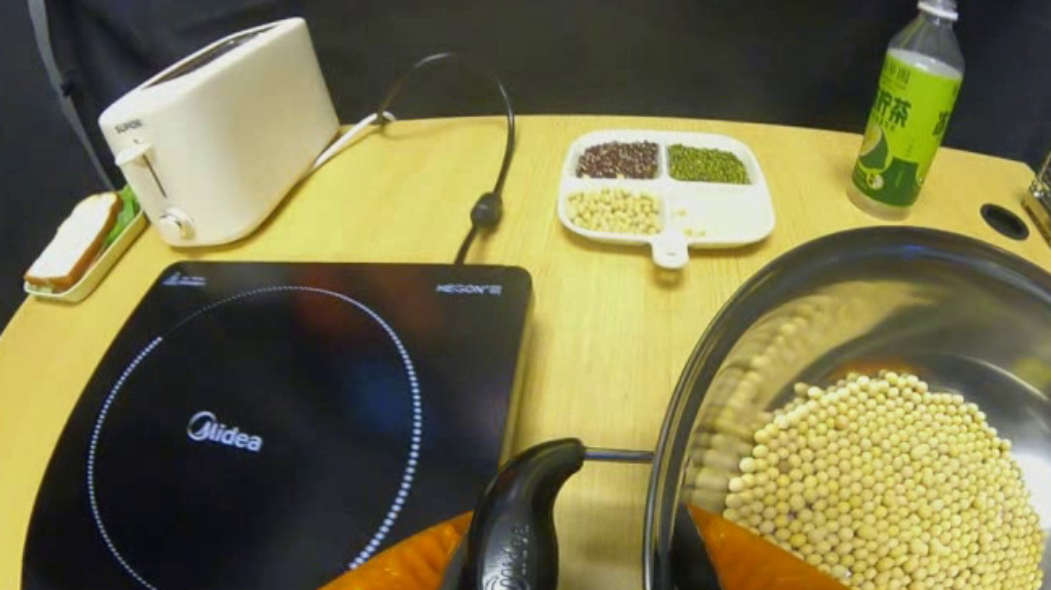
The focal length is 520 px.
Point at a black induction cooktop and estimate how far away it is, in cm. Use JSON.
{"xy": [287, 422], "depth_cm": 18.7}
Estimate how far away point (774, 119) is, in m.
0.54
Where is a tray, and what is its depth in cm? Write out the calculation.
Position in the image: (712, 214)
Endpoints: (558, 193), (770, 205)
Apparent span = √((770 - 558)² + (205 - 193)²) = 212 px
Actual span ≈ 15.4 cm
Distance = focal length × actual span / apparent span = 520 × 15.4 / 212 = 37.8 cm
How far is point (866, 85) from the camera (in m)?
0.49
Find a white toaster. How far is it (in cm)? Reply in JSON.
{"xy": [223, 130], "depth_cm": 29.2}
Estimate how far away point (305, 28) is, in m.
0.37
